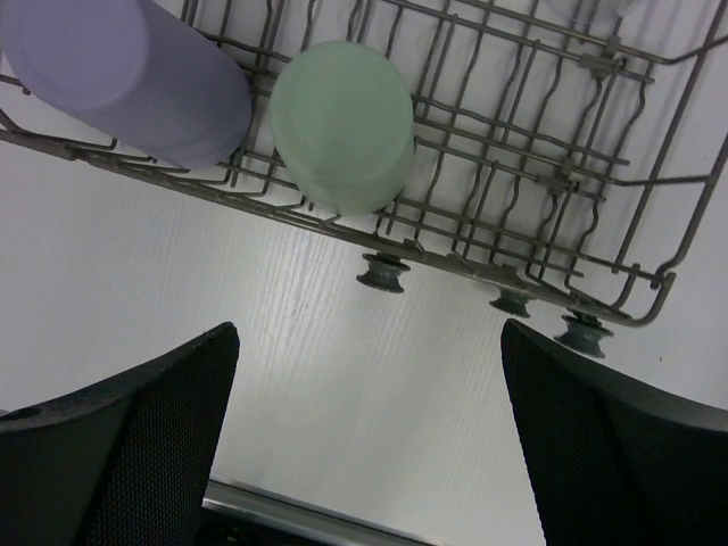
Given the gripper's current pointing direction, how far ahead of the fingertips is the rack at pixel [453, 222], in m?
0.157
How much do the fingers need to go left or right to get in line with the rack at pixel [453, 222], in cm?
6.2 right
